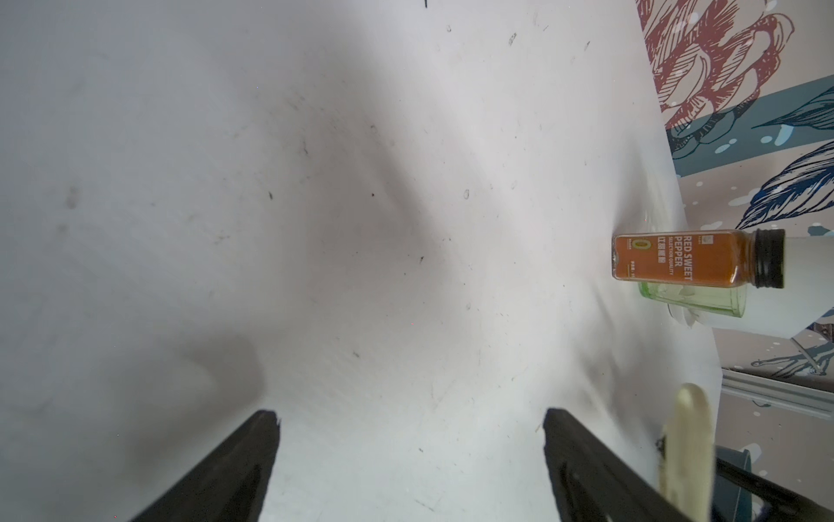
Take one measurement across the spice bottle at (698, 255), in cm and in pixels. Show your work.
Real size ≈ 4.2 cm
Endpoints: (698, 231), (698, 285)
Size in pixels = 285 − 231 = 54 px
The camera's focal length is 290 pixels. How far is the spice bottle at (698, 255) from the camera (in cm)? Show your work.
Distance = focal length × real size ÷ size in pixels = 290 × 4.2 ÷ 54 = 22.6 cm
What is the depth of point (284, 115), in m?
0.110
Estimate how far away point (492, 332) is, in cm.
18.2
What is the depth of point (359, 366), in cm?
12.9
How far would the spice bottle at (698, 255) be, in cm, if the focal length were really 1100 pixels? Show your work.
Distance = focal length × real size ÷ size in pixels = 1100 × 4.2 ÷ 54 = 85.6 cm
